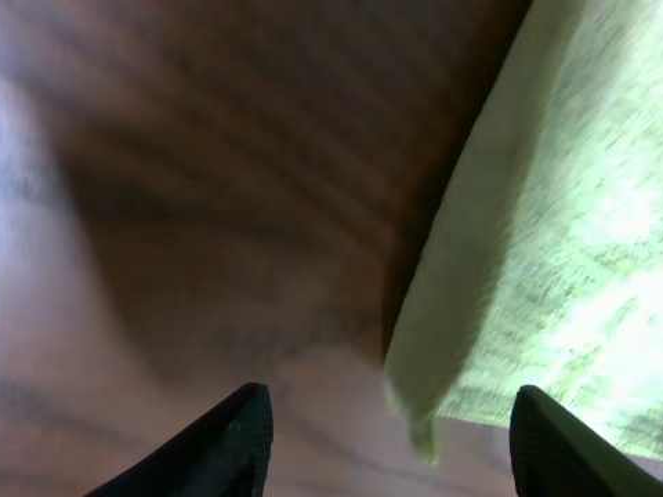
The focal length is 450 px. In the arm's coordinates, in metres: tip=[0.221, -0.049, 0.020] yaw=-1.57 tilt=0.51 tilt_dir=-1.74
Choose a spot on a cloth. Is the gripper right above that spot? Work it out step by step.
Cloth: at (627, 229)
Where the gripper would land: (320, 312)
Gap right in the image ~ 0.117 m
Gap up in the image ~ 0.001 m
Image right, in the arm's axes = (cos(yaw), sin(yaw)) = (cos(-1.57), sin(-1.57)) = (0.001, -1.000)
Image up, in the arm's axes = (-sin(yaw), cos(yaw)) = (1.000, 0.001)
Move = gap right * image right + gap up * image up = 0.117 * (0.001, -1.000) + 0.001 * (1.000, 0.001) = (0.001, -0.117) m
New position = tip + move = (0.221, -0.049) + (0.001, -0.117) = (0.222, -0.166) m
Distance to move = sqrt(0.001**2 + (-0.117)**2) = 0.117 m
Lined up (within 0.02 m)? 0.117 >= 0.02, so no
